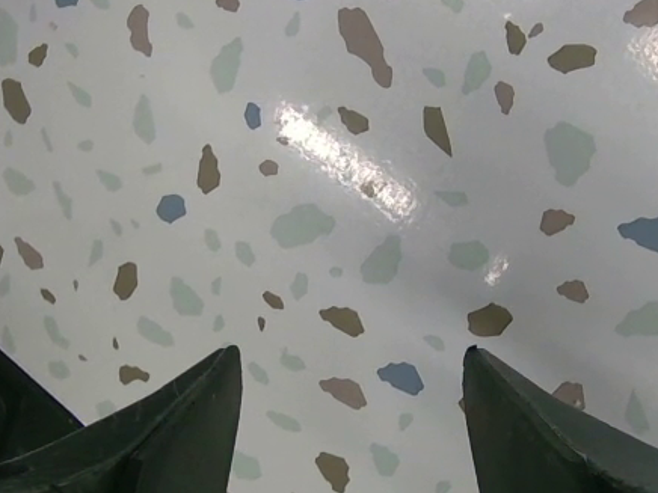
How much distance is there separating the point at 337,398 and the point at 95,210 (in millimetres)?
140

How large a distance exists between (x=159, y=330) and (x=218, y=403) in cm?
16.4

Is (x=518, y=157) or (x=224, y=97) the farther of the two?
(x=224, y=97)

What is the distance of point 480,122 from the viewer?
0.199 m

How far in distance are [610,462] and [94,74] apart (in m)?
0.255

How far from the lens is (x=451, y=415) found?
0.222 metres

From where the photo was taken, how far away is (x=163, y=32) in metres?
0.245

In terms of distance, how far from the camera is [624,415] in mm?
195

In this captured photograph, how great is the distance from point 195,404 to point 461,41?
14.8 centimetres

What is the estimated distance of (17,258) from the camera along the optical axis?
1.005ft

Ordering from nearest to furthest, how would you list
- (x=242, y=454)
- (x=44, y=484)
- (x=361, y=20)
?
(x=44, y=484)
(x=361, y=20)
(x=242, y=454)

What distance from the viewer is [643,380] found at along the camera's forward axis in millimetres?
191

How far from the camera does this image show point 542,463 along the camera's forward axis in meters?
0.083

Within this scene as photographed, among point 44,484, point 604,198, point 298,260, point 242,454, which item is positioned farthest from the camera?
point 242,454

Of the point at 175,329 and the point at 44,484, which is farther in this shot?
the point at 175,329

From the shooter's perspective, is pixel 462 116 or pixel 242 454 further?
pixel 242 454

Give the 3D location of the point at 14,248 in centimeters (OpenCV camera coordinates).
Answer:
(-15.8, 0.1, 30.5)

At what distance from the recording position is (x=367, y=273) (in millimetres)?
226

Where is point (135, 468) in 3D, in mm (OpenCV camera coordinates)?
(-26, 29, 78)

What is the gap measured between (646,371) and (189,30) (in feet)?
0.687

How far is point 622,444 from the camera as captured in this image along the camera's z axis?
8.1 centimetres

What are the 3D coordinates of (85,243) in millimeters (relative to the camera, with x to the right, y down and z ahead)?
(-114, -1, 285)

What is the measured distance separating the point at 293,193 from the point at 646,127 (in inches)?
4.89
